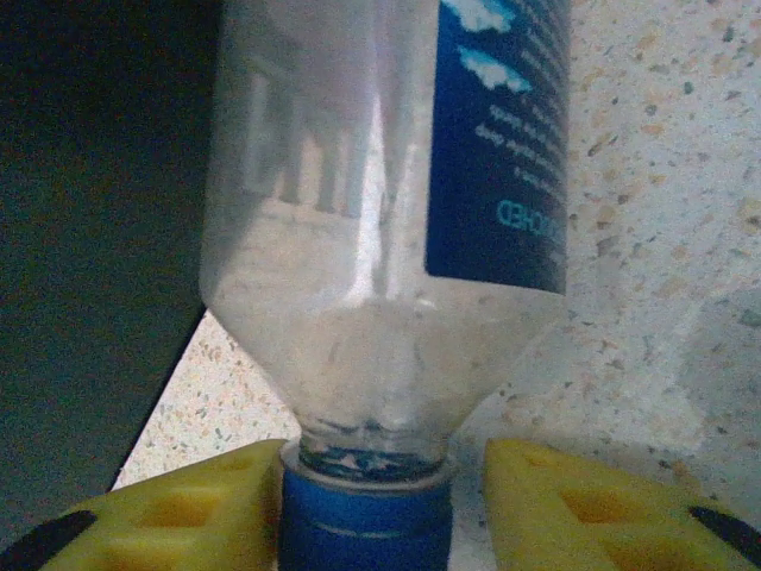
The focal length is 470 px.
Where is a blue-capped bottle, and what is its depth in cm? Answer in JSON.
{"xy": [384, 264], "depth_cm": 5.9}
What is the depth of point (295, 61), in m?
0.063
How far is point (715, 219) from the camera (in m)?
0.078
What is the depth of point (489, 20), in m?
0.060
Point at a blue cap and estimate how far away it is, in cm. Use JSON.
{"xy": [350, 526], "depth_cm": 6.6}
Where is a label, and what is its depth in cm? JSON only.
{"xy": [501, 100], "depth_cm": 6.1}
